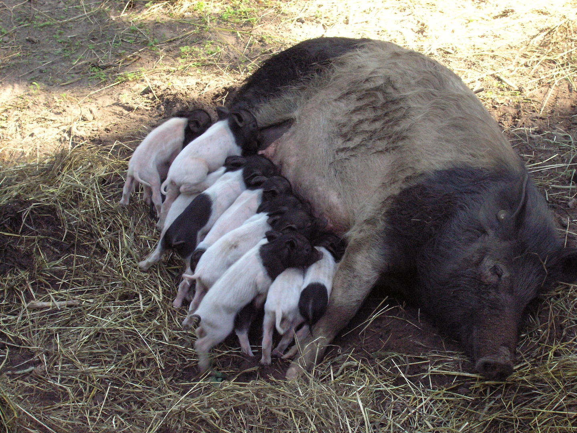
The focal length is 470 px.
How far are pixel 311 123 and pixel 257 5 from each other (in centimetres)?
276

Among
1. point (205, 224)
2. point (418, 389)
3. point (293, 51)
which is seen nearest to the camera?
point (418, 389)

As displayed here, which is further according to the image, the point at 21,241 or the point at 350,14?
the point at 350,14

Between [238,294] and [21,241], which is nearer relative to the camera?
[238,294]

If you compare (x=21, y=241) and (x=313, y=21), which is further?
(x=313, y=21)

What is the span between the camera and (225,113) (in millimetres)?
3576

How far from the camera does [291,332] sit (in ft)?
9.10

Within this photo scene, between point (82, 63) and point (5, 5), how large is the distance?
4.71ft

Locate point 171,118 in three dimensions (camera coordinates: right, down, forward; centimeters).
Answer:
(-92, -77, 364)

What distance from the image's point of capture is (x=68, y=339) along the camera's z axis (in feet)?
9.23

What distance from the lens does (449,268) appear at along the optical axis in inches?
102

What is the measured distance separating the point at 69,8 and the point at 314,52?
317 centimetres

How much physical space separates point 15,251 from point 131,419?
1.59 meters

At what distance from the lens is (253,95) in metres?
3.90

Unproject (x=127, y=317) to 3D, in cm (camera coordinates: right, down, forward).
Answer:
(-101, 64, 292)

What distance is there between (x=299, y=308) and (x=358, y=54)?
216 centimetres

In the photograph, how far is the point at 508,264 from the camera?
2.51m

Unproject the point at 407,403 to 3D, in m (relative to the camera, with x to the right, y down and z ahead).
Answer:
(0.63, 0.99, 2.46)

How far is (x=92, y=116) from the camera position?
13.7ft

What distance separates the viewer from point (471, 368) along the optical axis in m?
2.58

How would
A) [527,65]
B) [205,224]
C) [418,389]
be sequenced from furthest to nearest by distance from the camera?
[527,65]
[205,224]
[418,389]

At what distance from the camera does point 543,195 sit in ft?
11.4

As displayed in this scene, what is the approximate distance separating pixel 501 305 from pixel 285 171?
70.8 inches
